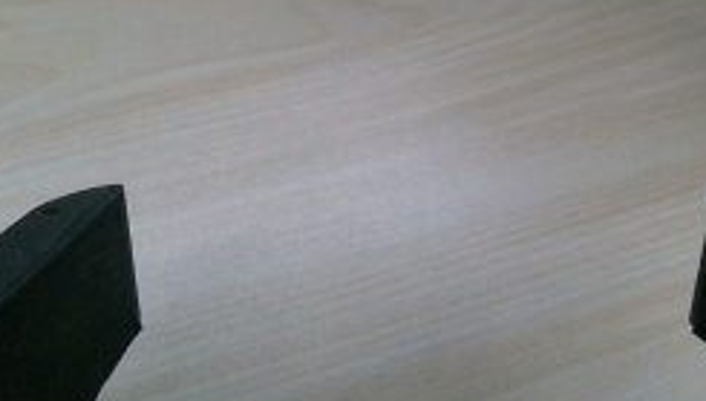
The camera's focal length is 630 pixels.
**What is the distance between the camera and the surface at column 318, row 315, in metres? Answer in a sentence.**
The distance from the camera to the surface at column 318, row 315 is 0.106m.

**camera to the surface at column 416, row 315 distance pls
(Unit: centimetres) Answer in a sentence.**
In this image, the depth of the surface at column 416, row 315 is roughly 10.7cm.

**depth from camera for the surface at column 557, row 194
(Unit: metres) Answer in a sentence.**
Relative to the camera, the surface at column 557, row 194 sits at a depth of 0.124m.

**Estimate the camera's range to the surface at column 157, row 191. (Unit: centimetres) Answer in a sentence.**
The range from the camera to the surface at column 157, row 191 is 11.6cm.

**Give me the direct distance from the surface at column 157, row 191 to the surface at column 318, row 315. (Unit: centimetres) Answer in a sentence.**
Between the surface at column 157, row 191 and the surface at column 318, row 315, the distance is 3.8cm.

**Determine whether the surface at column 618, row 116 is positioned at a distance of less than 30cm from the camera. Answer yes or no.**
Yes

